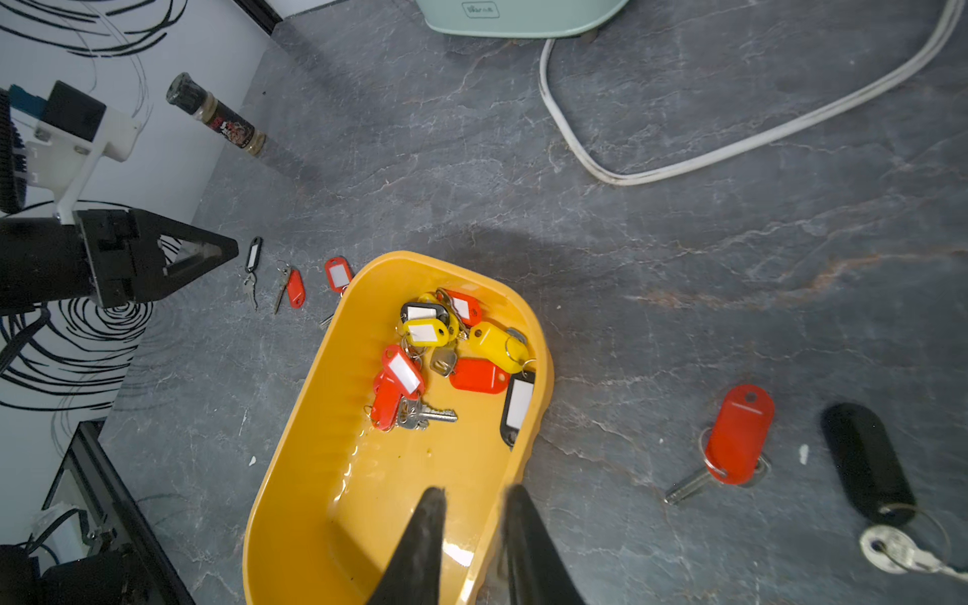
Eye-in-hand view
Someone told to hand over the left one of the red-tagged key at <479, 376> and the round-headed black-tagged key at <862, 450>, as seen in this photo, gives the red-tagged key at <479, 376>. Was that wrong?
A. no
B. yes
A.
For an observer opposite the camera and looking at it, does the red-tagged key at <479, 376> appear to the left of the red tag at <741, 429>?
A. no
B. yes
A.
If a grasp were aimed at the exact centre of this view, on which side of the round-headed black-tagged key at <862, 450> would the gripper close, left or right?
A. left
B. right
A.
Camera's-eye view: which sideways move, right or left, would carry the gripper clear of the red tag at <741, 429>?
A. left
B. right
A.
